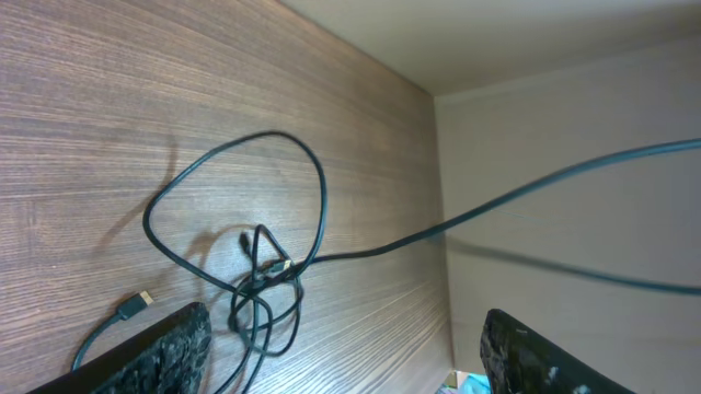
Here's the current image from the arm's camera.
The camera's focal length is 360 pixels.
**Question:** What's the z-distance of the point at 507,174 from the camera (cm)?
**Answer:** approx. 92cm

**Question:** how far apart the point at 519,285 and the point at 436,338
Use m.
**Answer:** approx. 0.25m

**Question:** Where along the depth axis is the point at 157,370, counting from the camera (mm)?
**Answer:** approx. 71mm

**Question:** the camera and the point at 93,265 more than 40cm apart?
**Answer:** no

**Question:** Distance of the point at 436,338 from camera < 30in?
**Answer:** no

